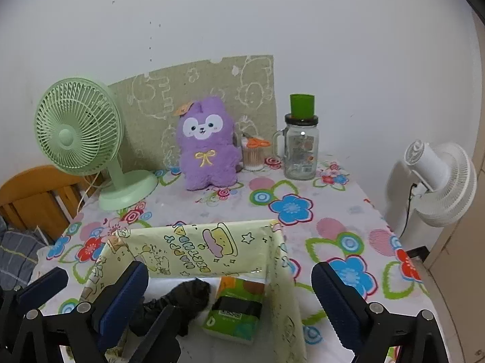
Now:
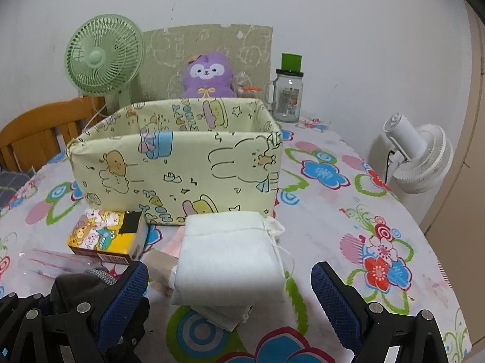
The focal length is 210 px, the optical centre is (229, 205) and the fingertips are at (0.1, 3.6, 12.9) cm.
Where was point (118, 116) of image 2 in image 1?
[103, 258]
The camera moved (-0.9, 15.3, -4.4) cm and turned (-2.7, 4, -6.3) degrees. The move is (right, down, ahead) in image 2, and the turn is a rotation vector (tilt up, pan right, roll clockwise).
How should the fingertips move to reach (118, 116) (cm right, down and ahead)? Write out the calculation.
In image 1: (103, 258)
Lens distortion: too large to triangulate
Depth by eye ≈ 22.6 cm
Right of the camera ≈ -14.5 cm
Down from the camera ≈ -11.6 cm
From the fingertips = (right, down, depth) - fingertips = (-14.5, -11.6, 22.6) - (0.1, 3.6, 12.9) = (-14.6, -15.2, 9.7) cm
Is that point where the fingertips would close? no
